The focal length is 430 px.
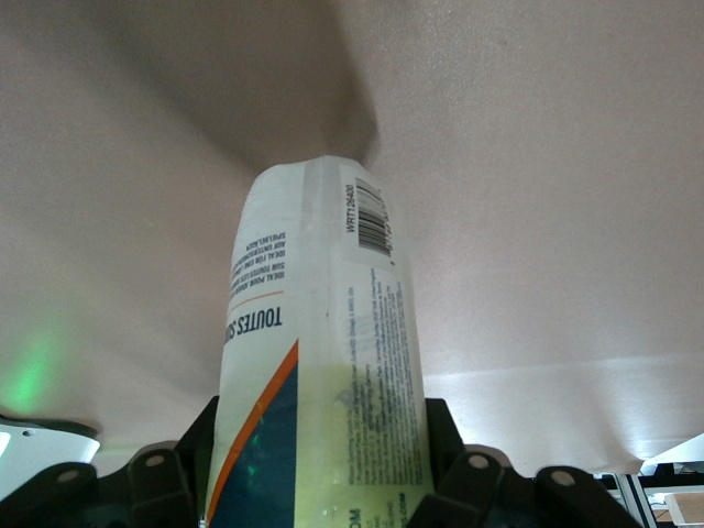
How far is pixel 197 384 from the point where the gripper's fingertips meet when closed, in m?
0.334

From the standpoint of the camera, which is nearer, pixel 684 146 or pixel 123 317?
pixel 684 146

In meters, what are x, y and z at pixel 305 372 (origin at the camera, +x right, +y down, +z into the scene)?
(-0.013, 0.027, 0.113)

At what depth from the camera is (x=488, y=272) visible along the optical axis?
0.960 ft

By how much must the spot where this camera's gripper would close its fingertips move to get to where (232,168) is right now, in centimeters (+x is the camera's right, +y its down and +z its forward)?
(-5.0, -11.2, 4.6)

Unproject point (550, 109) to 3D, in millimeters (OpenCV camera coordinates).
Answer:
(86, -71, 188)

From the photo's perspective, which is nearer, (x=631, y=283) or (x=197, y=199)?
(x=197, y=199)

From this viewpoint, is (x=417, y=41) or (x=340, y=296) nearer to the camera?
(x=340, y=296)

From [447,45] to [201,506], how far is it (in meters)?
0.176

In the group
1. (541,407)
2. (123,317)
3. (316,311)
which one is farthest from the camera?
(541,407)

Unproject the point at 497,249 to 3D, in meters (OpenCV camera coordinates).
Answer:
(0.091, -0.012, 0.271)

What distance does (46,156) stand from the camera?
20.0 cm

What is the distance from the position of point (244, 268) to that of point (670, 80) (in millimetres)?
190

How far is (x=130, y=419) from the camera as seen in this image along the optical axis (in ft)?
1.824

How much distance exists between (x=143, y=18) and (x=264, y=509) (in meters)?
0.164

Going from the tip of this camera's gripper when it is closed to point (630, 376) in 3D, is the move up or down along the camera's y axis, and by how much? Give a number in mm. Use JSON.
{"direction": "down", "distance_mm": 60}

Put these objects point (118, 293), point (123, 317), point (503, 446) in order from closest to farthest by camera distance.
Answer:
point (118, 293) < point (123, 317) < point (503, 446)

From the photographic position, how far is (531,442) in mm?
745

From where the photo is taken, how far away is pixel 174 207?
9.08 inches

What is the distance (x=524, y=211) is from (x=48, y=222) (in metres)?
0.269

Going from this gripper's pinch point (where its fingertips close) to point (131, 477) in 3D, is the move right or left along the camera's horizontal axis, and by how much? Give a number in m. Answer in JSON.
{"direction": "left", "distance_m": 0.045}

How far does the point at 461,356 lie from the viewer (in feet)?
1.358

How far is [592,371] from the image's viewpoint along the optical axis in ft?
1.500

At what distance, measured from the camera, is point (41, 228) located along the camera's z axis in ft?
0.792

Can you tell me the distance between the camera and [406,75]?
17.3cm

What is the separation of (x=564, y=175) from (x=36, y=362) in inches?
18.26

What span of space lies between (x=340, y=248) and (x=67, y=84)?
0.136 meters
